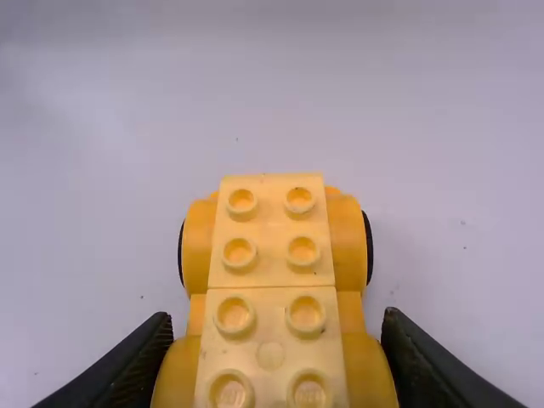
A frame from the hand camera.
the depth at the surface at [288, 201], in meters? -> 0.090 m.
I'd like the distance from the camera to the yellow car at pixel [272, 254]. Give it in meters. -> 0.082 m.
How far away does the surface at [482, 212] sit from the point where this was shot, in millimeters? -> 133 mm.
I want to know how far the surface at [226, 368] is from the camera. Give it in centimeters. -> 6.7 cm.
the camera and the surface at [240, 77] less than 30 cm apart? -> Yes.
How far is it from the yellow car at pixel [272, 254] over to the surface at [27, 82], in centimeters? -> 22.6 cm.
